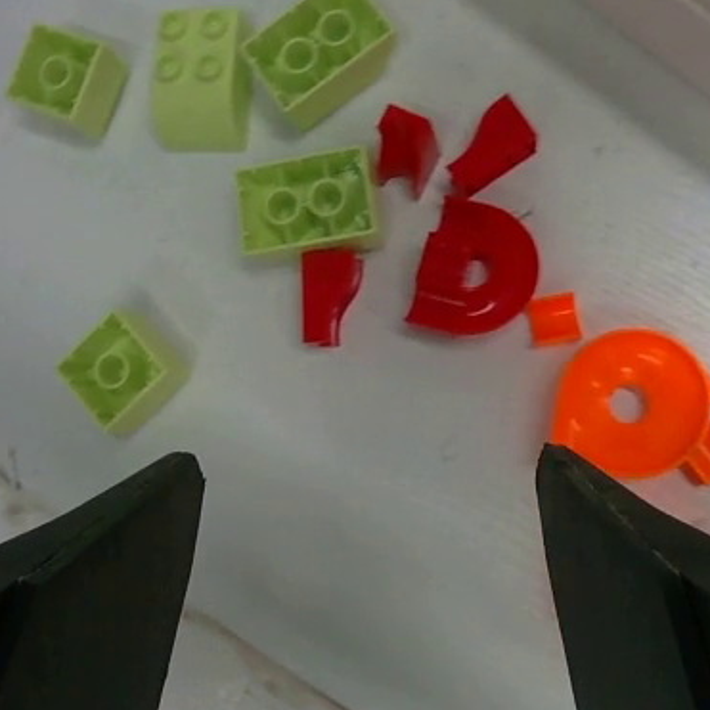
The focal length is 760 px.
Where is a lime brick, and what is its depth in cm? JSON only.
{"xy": [328, 46], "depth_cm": 26.4}
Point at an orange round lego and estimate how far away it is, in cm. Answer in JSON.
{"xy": [647, 362], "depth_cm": 24.1}
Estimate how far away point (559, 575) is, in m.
0.132
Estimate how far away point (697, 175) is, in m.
0.259
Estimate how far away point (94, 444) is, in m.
0.288
